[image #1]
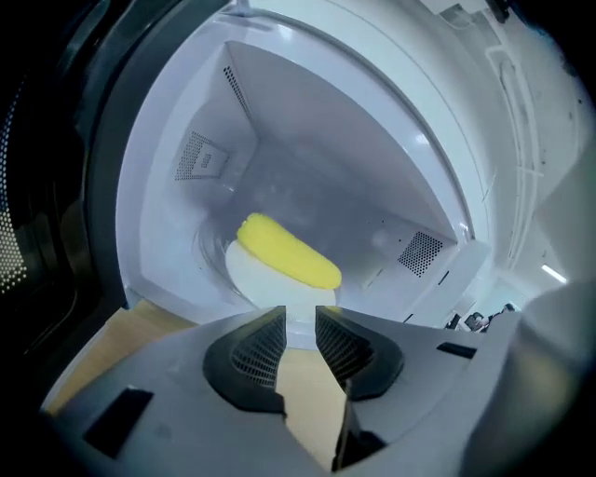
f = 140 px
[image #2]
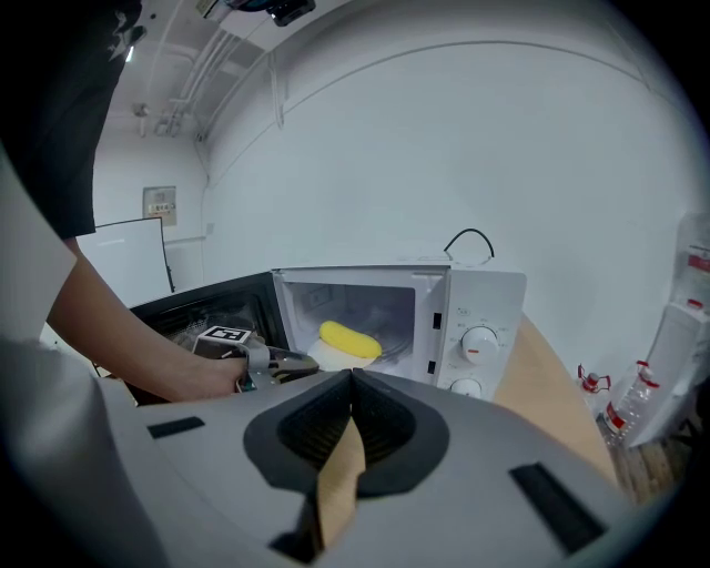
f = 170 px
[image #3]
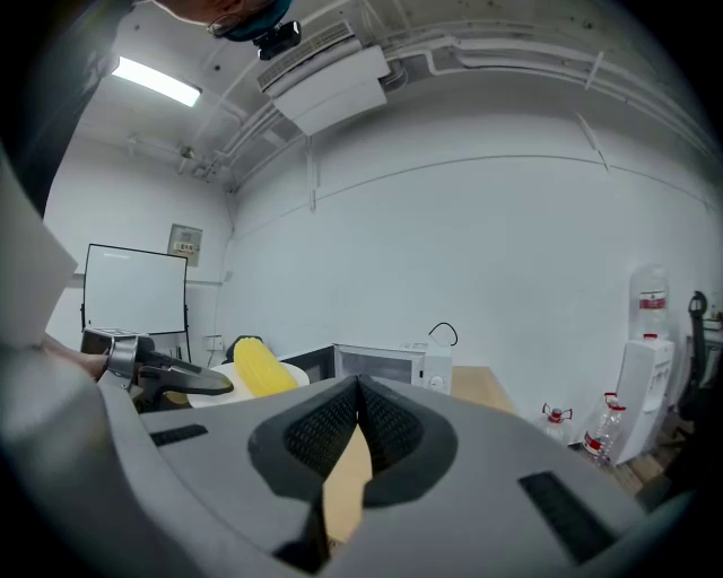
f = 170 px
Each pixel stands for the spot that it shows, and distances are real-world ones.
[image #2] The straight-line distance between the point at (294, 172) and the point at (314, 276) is 963 millimetres.
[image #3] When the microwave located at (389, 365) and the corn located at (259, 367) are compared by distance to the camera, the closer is the corn.
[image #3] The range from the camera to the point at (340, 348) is 593 millimetres.
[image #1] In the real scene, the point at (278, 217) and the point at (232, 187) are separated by 116 millimetres, point to point.
